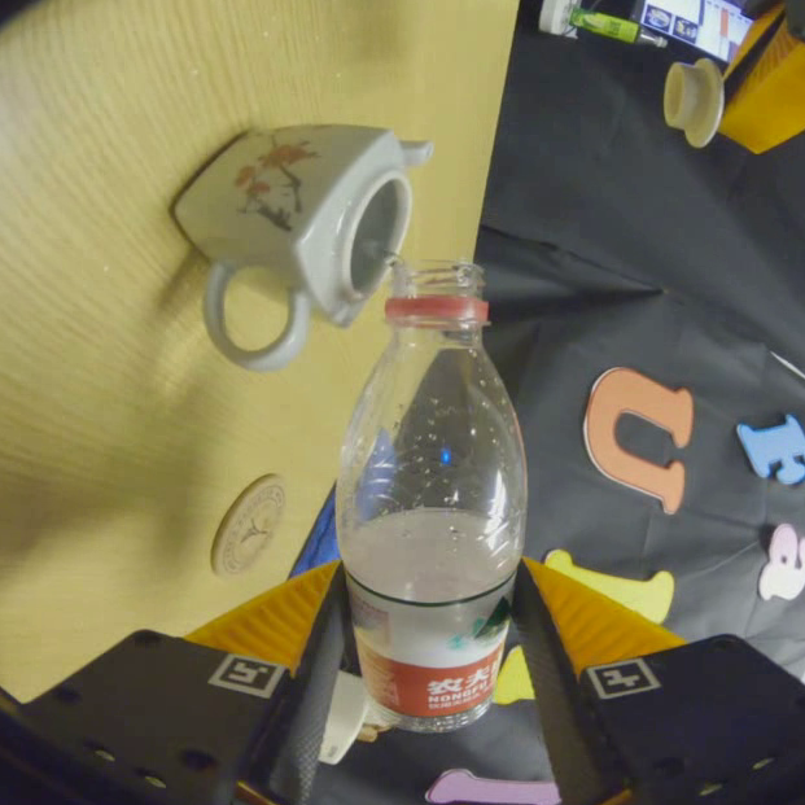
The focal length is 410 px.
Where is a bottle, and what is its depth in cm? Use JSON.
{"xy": [432, 481], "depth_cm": 10.7}
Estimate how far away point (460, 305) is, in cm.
11.1
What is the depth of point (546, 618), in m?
0.097
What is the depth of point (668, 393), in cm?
83.4
